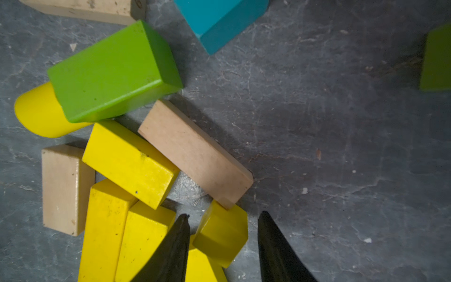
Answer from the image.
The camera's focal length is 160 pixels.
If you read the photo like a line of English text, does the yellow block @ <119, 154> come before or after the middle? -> before
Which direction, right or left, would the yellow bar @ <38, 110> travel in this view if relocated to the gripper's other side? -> right
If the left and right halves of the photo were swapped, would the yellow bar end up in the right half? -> yes
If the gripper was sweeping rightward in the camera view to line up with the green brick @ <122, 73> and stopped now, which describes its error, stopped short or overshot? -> overshot
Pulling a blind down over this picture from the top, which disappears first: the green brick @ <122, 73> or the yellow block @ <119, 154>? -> the green brick
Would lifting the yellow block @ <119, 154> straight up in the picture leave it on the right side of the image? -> no
